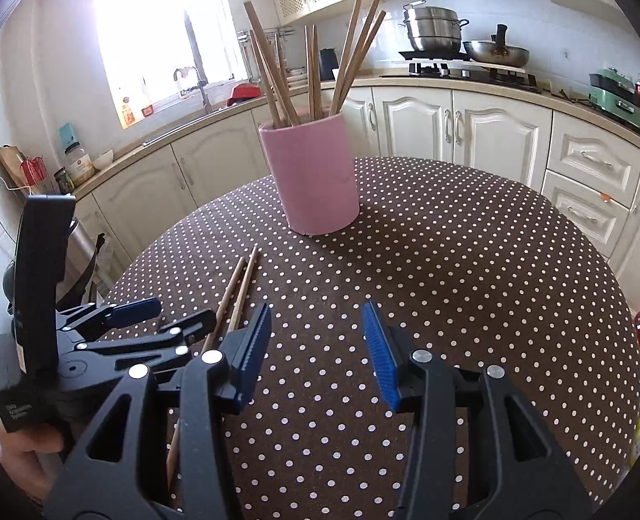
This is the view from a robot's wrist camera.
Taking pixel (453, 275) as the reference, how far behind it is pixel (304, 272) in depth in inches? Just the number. 1.4
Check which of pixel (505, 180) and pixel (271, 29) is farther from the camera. pixel (271, 29)
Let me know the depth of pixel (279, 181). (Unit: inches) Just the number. 8.6
